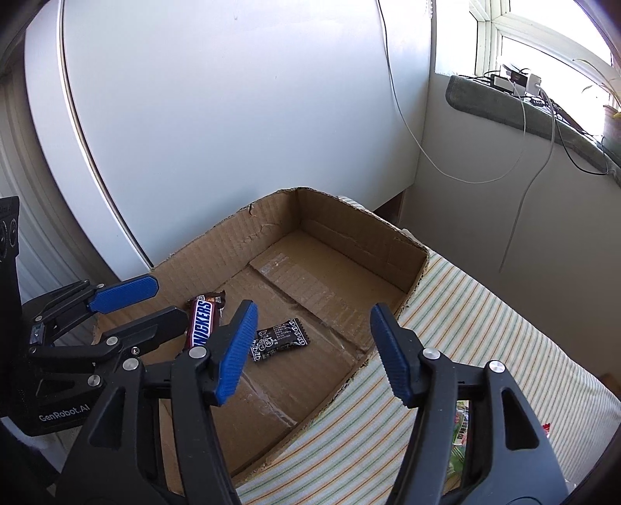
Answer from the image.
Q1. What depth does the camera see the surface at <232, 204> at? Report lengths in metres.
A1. Approximately 0.271 metres.

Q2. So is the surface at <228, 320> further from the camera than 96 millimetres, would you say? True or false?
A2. True.

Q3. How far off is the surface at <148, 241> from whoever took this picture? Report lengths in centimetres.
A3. Estimated at 21.4 centimetres.

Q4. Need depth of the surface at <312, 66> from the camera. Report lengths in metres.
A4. The depth is 0.231 metres.

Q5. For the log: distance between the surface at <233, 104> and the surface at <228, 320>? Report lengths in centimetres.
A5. 21.3 centimetres or so.

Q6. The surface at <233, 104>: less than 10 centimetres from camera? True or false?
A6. False.

